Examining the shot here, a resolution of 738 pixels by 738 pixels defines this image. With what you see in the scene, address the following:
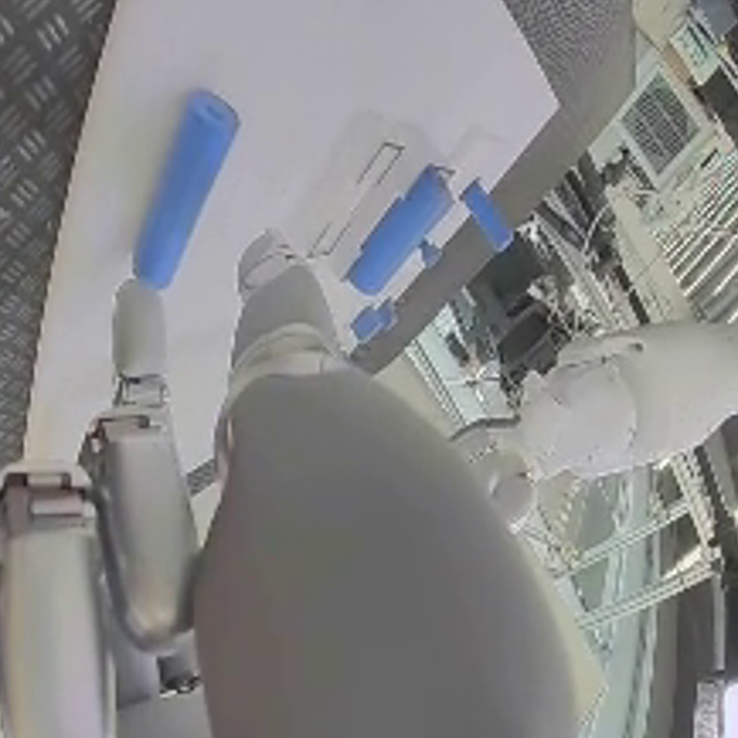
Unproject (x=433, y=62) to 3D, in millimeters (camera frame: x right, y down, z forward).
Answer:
(32, -103, 183)

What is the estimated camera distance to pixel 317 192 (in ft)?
0.630

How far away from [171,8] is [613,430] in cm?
45.3

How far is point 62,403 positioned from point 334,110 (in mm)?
144

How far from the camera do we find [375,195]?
20.4 centimetres

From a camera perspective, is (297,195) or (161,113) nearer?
(161,113)

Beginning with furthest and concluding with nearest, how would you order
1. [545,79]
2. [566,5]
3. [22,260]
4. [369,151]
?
[545,79] → [566,5] → [369,151] → [22,260]

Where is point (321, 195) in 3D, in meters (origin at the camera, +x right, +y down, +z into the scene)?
(-0.018, -0.059, 0.192)

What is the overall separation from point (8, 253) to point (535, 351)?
1938mm

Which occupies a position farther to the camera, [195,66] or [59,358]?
[59,358]

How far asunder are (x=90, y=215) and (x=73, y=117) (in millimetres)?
27

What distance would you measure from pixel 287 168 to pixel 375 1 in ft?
0.191

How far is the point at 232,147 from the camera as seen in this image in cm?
13.4

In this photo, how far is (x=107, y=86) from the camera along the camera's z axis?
86 mm

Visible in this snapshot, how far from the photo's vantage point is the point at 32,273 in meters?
0.107

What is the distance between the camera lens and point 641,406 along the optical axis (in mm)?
426

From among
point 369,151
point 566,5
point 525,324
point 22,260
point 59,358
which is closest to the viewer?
point 22,260

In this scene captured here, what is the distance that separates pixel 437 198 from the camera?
0.217 meters

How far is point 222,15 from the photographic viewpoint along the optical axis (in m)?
0.096

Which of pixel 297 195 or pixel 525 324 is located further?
pixel 525 324

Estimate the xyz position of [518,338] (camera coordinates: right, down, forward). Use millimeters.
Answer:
(612, -102, 1866)

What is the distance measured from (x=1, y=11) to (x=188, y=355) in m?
0.169

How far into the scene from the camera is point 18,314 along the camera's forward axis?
0.112 m
